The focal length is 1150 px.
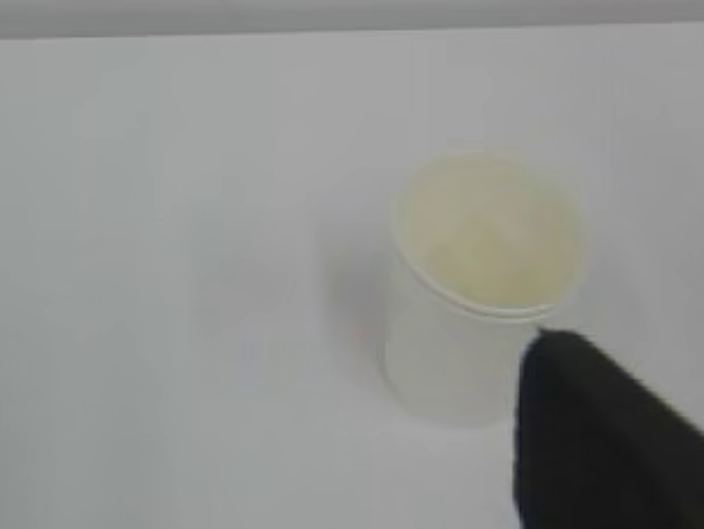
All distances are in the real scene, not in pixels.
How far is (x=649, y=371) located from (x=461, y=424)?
3.45 inches

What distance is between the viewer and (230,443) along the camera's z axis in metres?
0.446

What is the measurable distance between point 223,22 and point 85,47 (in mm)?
80

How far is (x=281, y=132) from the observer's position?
56.0 centimetres

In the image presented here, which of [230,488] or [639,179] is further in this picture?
[639,179]

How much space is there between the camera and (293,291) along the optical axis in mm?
497

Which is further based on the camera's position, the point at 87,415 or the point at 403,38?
the point at 403,38

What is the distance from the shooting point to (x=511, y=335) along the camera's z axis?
39.6 cm

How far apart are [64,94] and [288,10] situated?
5.31 inches

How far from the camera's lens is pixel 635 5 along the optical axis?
2.122 ft

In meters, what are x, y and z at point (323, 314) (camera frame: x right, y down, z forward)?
(-0.012, 0.021, 0.491)

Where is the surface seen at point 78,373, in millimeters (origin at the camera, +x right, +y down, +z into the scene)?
(-108, 43, 456)

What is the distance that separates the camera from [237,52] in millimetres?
595

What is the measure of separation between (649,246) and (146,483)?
250 mm

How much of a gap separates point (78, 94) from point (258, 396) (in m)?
0.195

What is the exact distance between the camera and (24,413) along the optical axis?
44.2 cm

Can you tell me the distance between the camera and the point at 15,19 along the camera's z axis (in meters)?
0.597

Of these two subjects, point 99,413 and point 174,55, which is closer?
point 99,413

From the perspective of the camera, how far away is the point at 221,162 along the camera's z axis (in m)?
0.541

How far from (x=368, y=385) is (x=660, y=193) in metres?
0.184

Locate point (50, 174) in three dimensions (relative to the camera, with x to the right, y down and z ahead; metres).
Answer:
(-0.140, -0.041, 0.524)
